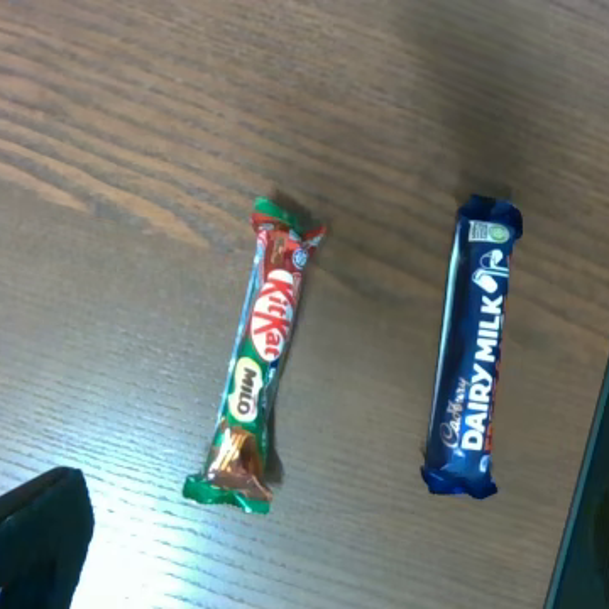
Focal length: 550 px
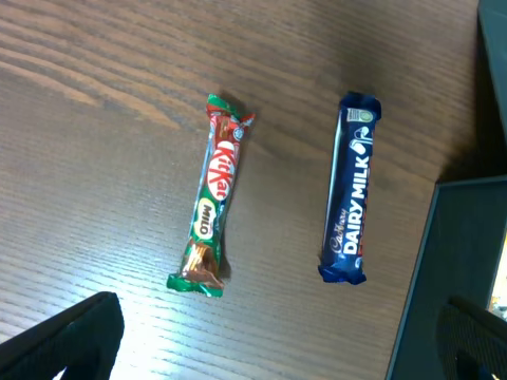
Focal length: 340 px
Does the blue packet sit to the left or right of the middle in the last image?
Right

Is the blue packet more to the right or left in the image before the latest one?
Right

